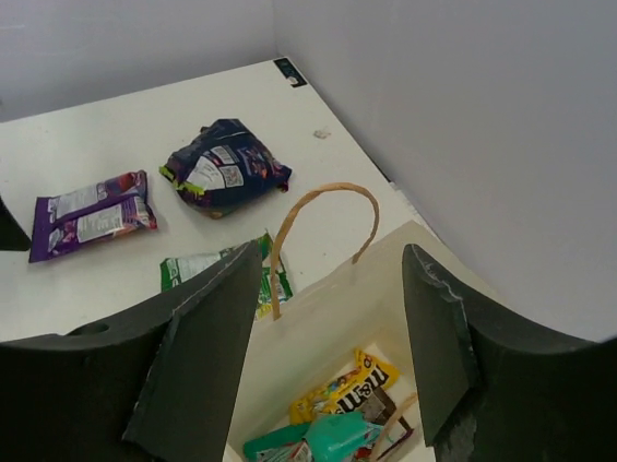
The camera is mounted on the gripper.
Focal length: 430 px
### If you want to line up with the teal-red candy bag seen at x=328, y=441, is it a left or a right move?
To center on the teal-red candy bag seen at x=328, y=441, the arm must translate left.

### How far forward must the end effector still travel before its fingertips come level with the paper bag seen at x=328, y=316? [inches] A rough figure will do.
Projected onto the approach axis, the distance from the fingertips to the paper bag seen at x=328, y=316 comes to 3 in.

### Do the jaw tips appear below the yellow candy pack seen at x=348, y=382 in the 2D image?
No.

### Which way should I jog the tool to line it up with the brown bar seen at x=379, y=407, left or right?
To grasp the brown bar seen at x=379, y=407, the jaws have to slide right.

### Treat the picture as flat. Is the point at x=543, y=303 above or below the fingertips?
The point at x=543, y=303 appears below the fingertips in the picture.

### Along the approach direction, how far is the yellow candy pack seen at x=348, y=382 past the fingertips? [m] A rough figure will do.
Looking down the gripper's axis, the fingertips are behind the yellow candy pack seen at x=348, y=382 by 0.08 m.

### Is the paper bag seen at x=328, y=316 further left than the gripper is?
yes

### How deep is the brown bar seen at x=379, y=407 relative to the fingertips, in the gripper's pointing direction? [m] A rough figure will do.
Ignoring sideways offset, the brown bar seen at x=379, y=407 is ahead of the fingertips along the gripper's pointing direction by 0.05 m.

